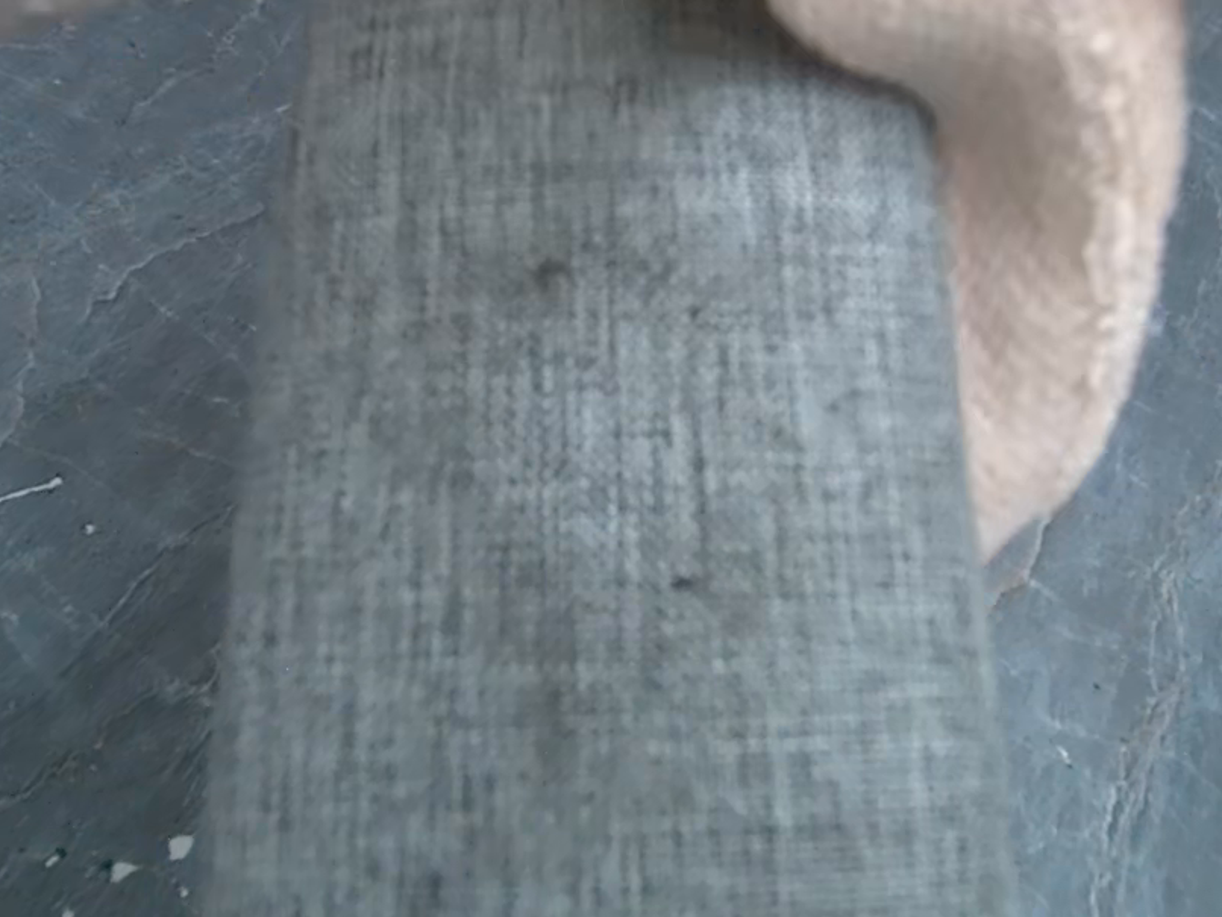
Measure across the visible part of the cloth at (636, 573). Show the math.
Real span: about 5.8 cm
Edges: (234, 569), (976, 577)
Span in pixels = sqrt((976 - 234)^2 + (577 - 569)^2) = 742 px
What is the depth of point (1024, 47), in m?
0.074
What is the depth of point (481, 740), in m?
0.072
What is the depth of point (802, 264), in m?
0.082
